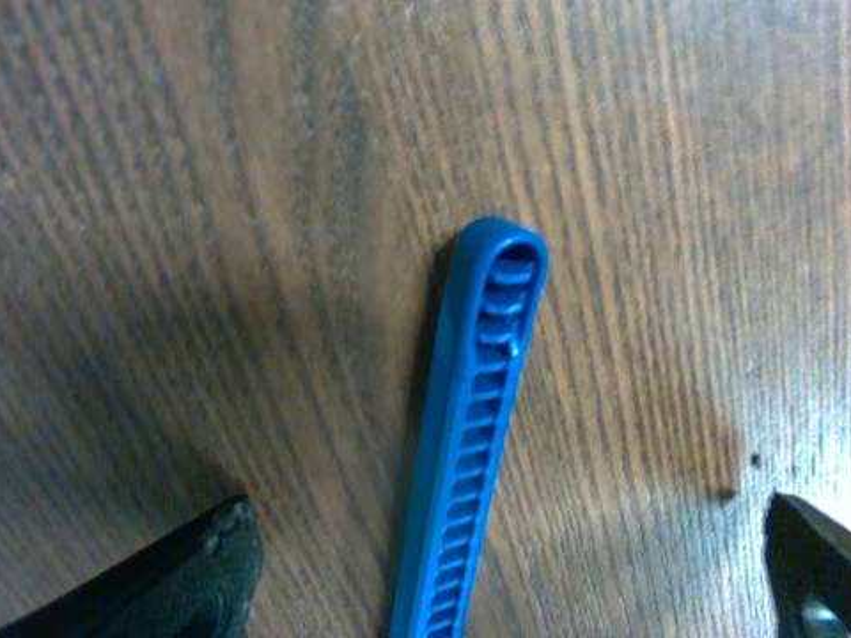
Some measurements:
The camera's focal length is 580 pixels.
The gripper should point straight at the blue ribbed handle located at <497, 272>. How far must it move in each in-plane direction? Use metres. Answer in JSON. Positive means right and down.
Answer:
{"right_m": 0.000, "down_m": -0.046}
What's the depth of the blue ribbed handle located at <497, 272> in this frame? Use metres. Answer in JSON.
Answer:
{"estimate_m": 0.073}
